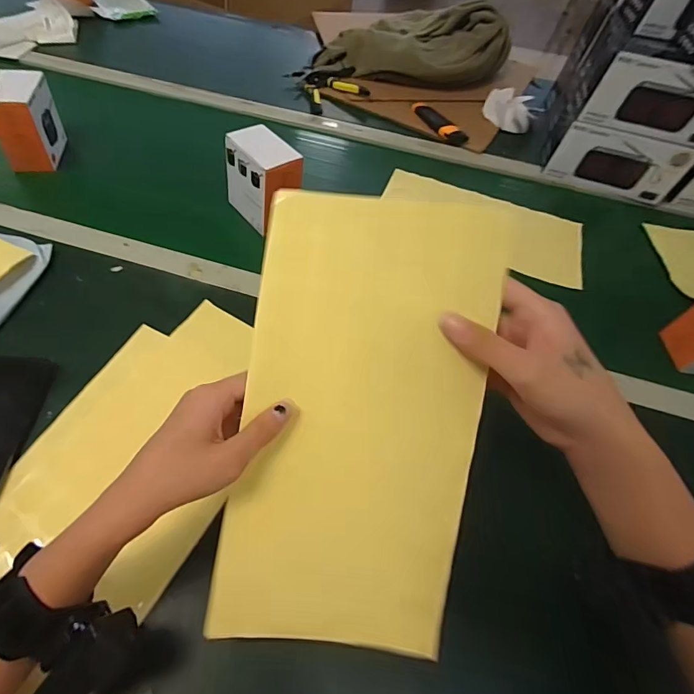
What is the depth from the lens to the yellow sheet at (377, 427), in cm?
31.0
